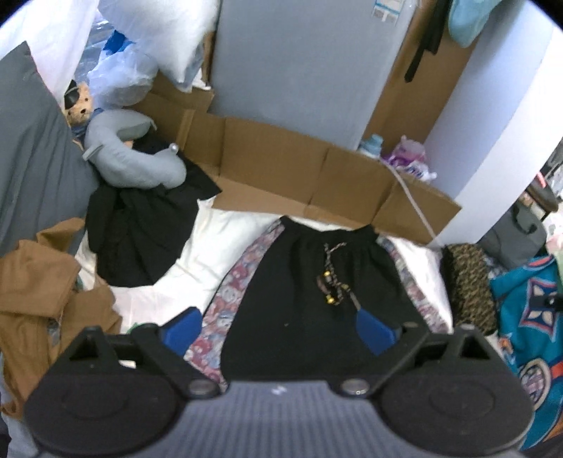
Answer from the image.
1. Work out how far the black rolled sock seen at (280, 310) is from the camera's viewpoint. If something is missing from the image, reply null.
null
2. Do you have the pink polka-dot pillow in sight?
nope
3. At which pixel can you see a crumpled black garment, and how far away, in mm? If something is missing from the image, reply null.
(141, 229), 511mm
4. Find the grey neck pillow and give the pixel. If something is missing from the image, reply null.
(137, 155)
